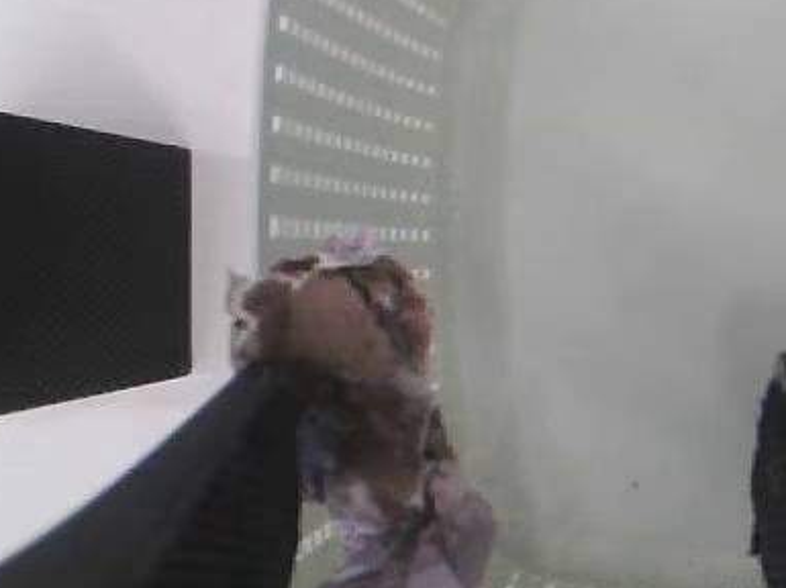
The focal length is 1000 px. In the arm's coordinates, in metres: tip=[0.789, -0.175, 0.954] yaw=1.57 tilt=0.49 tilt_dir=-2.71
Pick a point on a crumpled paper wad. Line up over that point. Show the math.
Crumpled paper wad: pixel (366, 429)
Spot straight below the gripper: (633, 274)
Offset right in the image ≈ -0.018 m
Offset up in the image ≈ -0.005 m
Image right, in the arm's axes = (cos(yaw), sin(yaw)) = (cos(1.57), sin(1.57)) = (0.001, 1.000)
Image up, in the arm's axes = (-sin(yaw), cos(yaw)) = (-1.000, 0.001)
Move = offset right × image right + offset up × image up = -0.018 × (0.001, 1.000) + (-0.005) × (-1.000, 0.001) = (0.005, -0.018) m
Goal = tip + move = (0.789, -0.175) + (0.005, -0.018) = (0.794, -0.193) m
Length of the move = √(0.005² + (-0.018)²) = 0.019 m
Lined up already (within 0.02 m)? 0.019 < 0.02, so yes
